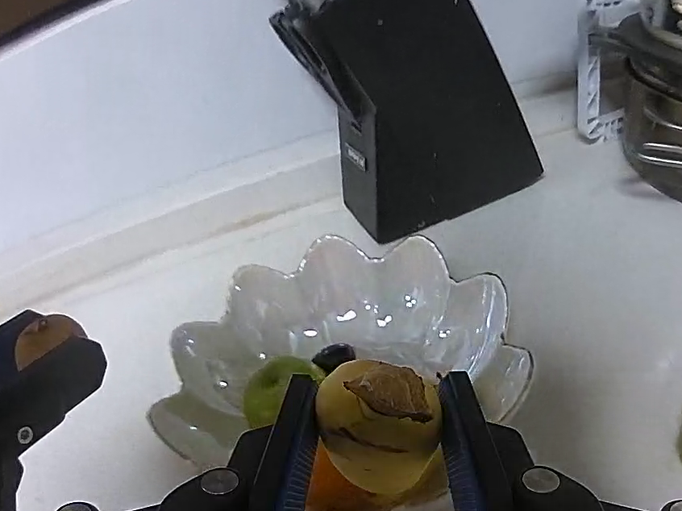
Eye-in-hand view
**versus the fruit bowl at pixel (399,307), is the banana farther or closer in camera depth?**
Closer.

**In the robot's view, is the banana wider than 2.6 inches?**
Nope.

